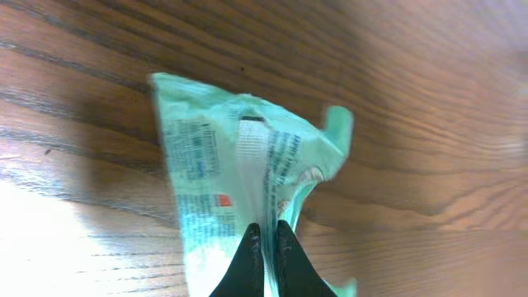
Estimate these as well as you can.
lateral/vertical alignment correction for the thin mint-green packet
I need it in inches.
left by 0.2 inches, up by 0.5 inches
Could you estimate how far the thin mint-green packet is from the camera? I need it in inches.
~5.1 inches
